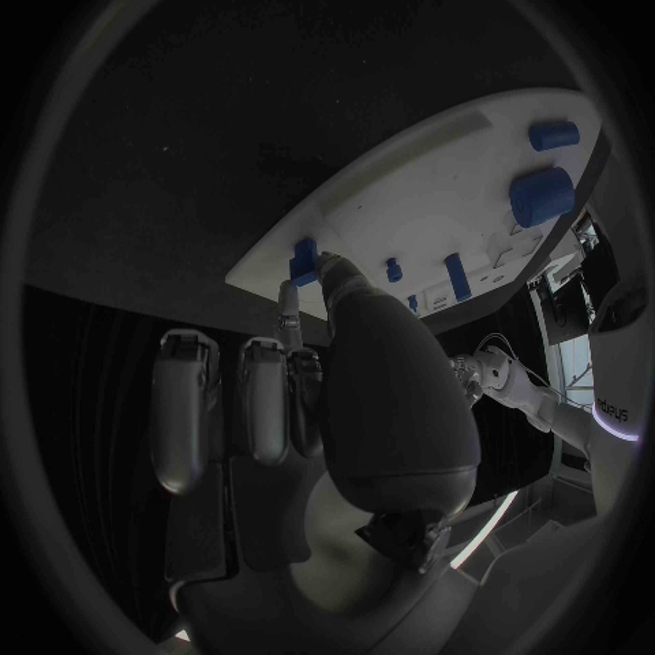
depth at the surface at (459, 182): 8 cm
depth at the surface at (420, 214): 11 cm
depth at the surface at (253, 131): 7 cm
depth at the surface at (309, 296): 22 cm
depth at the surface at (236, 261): 15 cm
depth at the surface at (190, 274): 15 cm
